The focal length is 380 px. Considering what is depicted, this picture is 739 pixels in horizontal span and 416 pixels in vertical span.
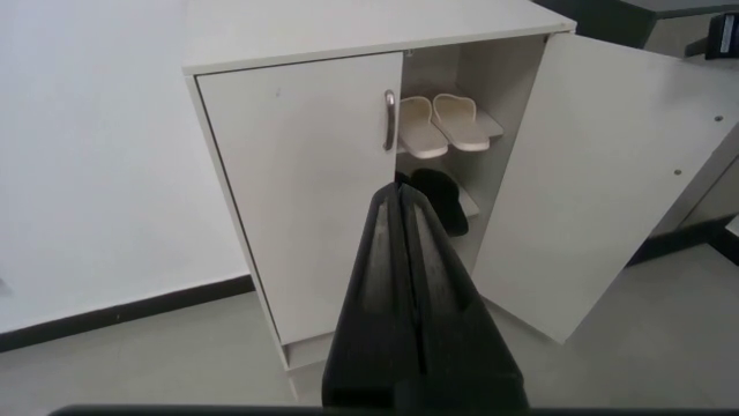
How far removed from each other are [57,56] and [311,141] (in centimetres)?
43.2

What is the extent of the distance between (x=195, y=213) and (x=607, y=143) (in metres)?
0.781

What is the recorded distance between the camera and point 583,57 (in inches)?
19.68

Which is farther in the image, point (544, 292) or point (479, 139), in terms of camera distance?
point (544, 292)

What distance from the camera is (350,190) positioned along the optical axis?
55.8 cm

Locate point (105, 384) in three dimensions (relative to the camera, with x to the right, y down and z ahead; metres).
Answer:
(-0.611, 0.393, 0.866)

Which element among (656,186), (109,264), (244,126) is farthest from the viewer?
(109,264)

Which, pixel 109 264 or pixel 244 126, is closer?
pixel 244 126

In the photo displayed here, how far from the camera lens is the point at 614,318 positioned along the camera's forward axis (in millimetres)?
1038

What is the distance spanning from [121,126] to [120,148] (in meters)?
0.045

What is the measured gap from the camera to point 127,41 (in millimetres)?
579

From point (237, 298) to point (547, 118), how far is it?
85.6 cm

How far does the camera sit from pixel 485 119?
27.65 inches

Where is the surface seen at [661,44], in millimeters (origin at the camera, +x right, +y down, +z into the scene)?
(442, -257, 571)

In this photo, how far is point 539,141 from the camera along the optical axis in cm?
60.1

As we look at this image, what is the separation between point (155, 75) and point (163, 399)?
2.202 ft

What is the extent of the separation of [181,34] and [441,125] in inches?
17.43

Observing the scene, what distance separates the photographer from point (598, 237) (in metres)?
0.620

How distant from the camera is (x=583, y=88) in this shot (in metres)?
0.519

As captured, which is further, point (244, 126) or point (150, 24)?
point (150, 24)

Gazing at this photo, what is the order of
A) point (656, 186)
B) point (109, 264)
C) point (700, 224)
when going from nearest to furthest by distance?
point (656, 186)
point (109, 264)
point (700, 224)

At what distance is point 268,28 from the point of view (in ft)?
1.451

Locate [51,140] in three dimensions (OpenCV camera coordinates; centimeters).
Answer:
(-54.3, -12.5, 63.8)
